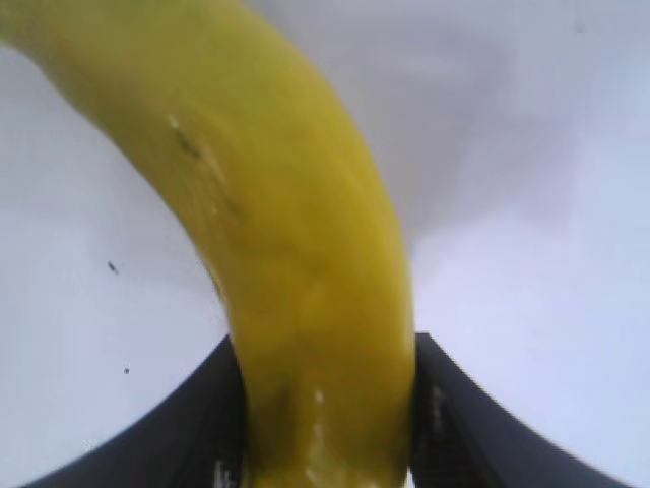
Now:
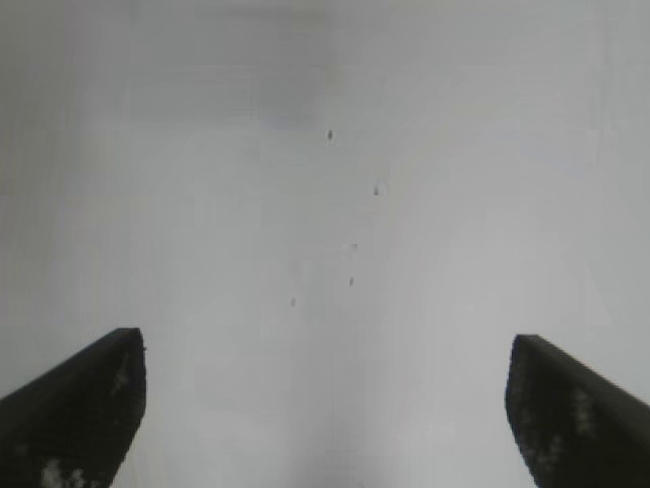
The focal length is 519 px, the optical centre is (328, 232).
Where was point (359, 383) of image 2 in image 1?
out of view
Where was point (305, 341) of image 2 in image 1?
out of view
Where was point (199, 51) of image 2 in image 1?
out of view
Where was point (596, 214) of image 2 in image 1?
out of view
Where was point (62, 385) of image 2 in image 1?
on the gripper
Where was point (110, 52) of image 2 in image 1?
out of view
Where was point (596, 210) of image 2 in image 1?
out of view
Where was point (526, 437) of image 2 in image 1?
on the gripper
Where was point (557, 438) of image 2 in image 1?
on the gripper
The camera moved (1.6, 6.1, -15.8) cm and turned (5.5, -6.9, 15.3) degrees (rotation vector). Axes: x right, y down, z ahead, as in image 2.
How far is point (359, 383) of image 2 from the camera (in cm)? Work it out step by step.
In image 1: out of view, so can't triangulate
Depth ~ 32.3 cm
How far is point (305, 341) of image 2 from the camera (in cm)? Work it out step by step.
In image 1: out of view, so can't triangulate
Depth ~ 32.1 cm
